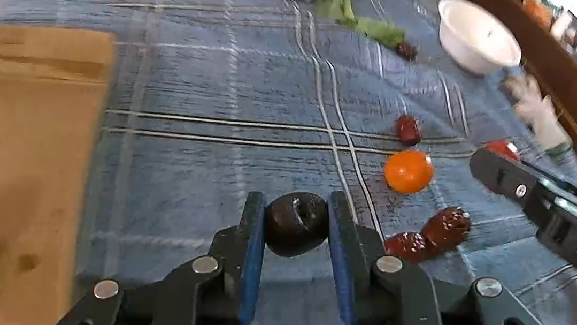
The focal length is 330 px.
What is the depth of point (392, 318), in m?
0.06
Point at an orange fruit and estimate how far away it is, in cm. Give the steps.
Position in the image: (408, 171)
Opposite edges: (403, 150), (414, 193)
Apparent size = sqrt((414 - 403)^2 + (193 - 150)^2) = 44 px
Real size ≈ 3.0 cm
Depth = focal length * real size / apparent size = 330 * 3.0 / 44 = 22.5 cm
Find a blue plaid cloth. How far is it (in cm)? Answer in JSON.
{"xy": [213, 87], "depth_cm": 23.7}
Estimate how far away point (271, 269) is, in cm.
15.7
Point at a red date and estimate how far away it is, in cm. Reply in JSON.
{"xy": [407, 128], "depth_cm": 26.1}
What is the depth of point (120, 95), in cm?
20.2
